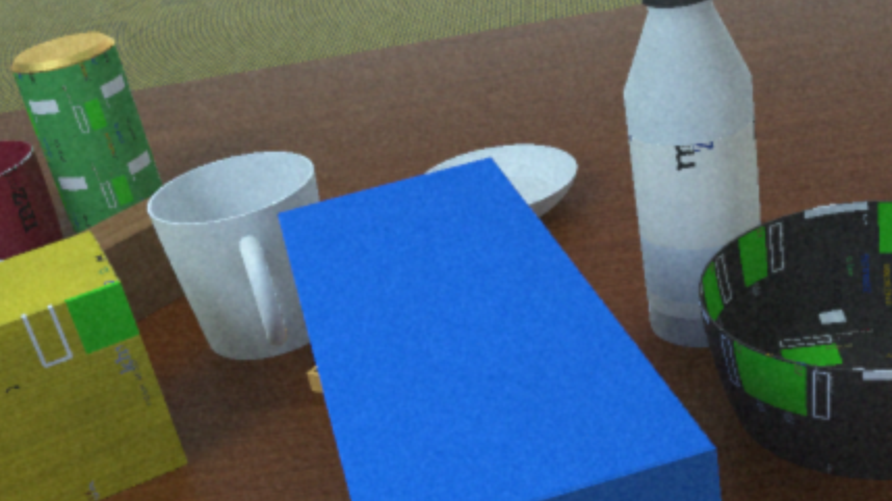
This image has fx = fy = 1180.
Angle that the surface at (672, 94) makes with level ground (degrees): 67
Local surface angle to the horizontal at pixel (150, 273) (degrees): 90
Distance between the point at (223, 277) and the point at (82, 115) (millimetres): 230
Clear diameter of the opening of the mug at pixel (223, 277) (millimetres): 83
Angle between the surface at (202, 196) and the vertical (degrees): 5
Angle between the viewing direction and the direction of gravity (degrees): 65
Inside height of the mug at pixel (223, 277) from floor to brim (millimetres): 77
